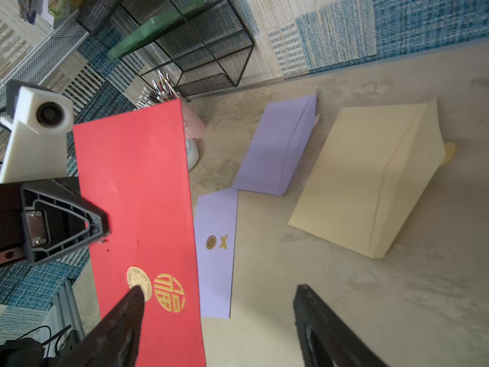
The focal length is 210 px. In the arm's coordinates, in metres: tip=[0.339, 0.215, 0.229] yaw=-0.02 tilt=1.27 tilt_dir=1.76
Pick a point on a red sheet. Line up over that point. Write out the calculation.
Red sheet: pixel (130, 146)
Going straight down, the gripper lands at: (329, 352)
Gap right in the image: about -0.051 m
Gap up in the image: about 0.095 m
Image right, in the arm's axes = (cos(yaw), sin(yaw)) = (cos(-0.02), sin(-0.02)) = (1.000, -0.020)
Image up, in the arm's axes = (-sin(yaw), cos(yaw)) = (0.020, 1.000)
Move = gap right * image right + gap up * image up = -0.051 * (1.000, -0.020) + 0.095 * (0.020, 1.000) = (-0.049, 0.096) m
New position = tip + move = (0.339, 0.215) + (-0.049, 0.096) = (0.290, 0.311) m
Length of the move = sqrt((-0.049)^2 + 0.096^2) = 0.108 m
Already lined up (within 0.02 m)? 0.108 >= 0.02, so no
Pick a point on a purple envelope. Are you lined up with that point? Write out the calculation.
Purple envelope: pixel (214, 219)
Going straight down, the gripper lands at: (329, 352)
Gap right in the image: about -0.149 m
Gap up in the image: about 0.207 m
Image right, in the arm's axes = (cos(yaw), sin(yaw)) = (cos(-0.02), sin(-0.02)) = (1.000, -0.020)
Image up, in the arm's axes = (-sin(yaw), cos(yaw)) = (0.020, 1.000)
Move = gap right * image right + gap up * image up = -0.149 * (1.000, -0.020) + 0.207 * (0.020, 1.000) = (-0.145, 0.210) m
New position = tip + move = (0.339, 0.215) + (-0.145, 0.210) = (0.194, 0.425) m
Length of the move = sqrt((-0.145)^2 + 0.210^2) = 0.255 m
Lined up (within 0.02 m)? 0.255 >= 0.02, so no
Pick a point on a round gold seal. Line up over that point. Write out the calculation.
Round gold seal: pixel (139, 278)
Going straight down, the gripper lands at: (329, 352)
Gap right in the image: about -0.086 m
Gap up in the image: about 0.030 m
Image right, in the arm's axes = (cos(yaw), sin(yaw)) = (cos(-0.02), sin(-0.02)) = (1.000, -0.020)
Image up, in the arm's axes = (-sin(yaw), cos(yaw)) = (0.020, 1.000)
Move = gap right * image right + gap up * image up = -0.086 * (1.000, -0.020) + 0.030 * (0.020, 1.000) = (-0.085, 0.032) m
New position = tip + move = (0.339, 0.215) + (-0.085, 0.032) = (0.254, 0.247) m
Length of the move = sqrt((-0.085)^2 + 0.032^2) = 0.091 m
Already lined up (within 0.02 m)? 0.091 >= 0.02, so no
